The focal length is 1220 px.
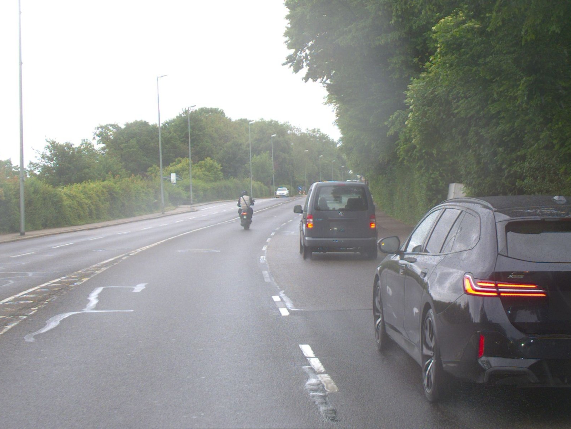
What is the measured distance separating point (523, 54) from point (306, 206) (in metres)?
7.48

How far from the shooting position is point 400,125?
159 feet

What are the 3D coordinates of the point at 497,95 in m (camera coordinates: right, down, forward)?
(4.61, -2.55, 26.67)

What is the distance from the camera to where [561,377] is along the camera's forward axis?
24.5 ft

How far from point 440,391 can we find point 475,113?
21.3 metres

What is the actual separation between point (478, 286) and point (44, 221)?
2004 inches

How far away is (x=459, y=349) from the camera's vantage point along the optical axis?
25.0 feet

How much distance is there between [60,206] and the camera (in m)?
60.8

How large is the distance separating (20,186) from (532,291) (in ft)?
160

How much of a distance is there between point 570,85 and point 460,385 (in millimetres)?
16410

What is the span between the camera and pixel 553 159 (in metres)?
23.9

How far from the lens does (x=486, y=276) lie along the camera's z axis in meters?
7.61

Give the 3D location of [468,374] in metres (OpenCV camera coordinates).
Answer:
(1.15, 1.00, 7.73)

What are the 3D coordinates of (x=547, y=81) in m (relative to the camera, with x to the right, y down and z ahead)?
(4.80, -2.42, 22.49)

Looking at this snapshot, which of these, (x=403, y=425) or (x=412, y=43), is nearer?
(x=403, y=425)

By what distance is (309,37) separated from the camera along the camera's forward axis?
159ft

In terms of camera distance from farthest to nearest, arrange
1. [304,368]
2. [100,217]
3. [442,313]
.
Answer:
[100,217] > [304,368] > [442,313]

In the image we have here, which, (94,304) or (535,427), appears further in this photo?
(94,304)

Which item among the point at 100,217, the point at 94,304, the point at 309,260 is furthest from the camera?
the point at 100,217

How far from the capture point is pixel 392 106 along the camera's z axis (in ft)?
153

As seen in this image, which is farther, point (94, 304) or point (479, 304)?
point (94, 304)

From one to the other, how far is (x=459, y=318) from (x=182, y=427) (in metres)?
1.99

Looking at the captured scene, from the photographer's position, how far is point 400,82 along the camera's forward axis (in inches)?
1837
